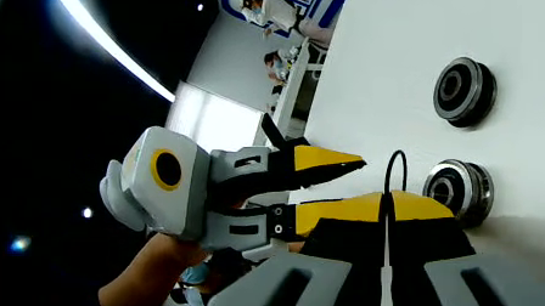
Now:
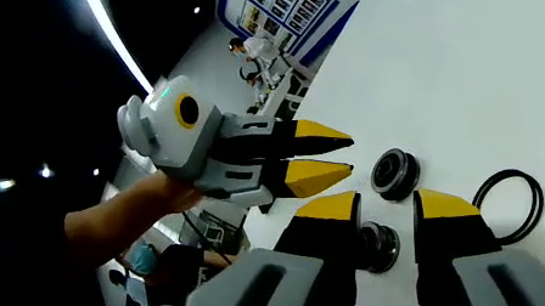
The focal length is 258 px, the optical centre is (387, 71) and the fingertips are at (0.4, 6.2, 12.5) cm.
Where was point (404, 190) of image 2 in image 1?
[482, 109]
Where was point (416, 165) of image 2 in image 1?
[490, 74]
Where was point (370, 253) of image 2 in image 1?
[458, 204]
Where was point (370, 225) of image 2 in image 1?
[450, 164]
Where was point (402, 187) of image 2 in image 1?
[478, 106]
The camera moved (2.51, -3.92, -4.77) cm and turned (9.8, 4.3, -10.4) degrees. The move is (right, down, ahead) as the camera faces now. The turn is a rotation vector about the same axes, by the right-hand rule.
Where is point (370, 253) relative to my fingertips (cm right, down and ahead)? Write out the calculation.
In image 1: (458, 204)
Lens distortion: too large to triangulate
Depth by eye ≈ 15.1 cm
Right of the camera ≈ -1.2 cm
Down from the camera ≈ 13.0 cm
From the fingertips = (right, down, depth) − fingertips = (-1.2, 13.0, 15.1) − (0.4, 6.2, 12.5) = (-1.6, 6.8, 2.6) cm
Between the fingers? no
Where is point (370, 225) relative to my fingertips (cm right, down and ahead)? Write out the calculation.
In image 1: (450, 164)
Lens distortion: too large to triangulate
Depth by eye ≈ 17.1 cm
Right of the camera ≈ -1.3 cm
Down from the camera ≈ 11.7 cm
From the fingertips = (right, down, depth) − fingertips = (-1.3, 11.7, 17.1) − (0.4, 6.2, 12.5) = (-1.7, 5.5, 4.6) cm
Between the fingers? no
